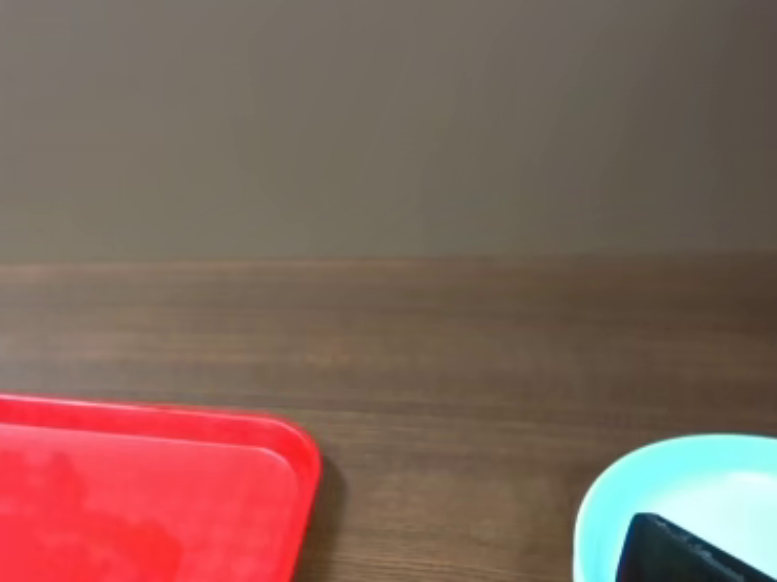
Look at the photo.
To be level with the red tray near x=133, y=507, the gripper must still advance 21.3 centimetres.
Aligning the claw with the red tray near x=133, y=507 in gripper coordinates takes 8.7 centimetres left and 18.5 centimetres down.
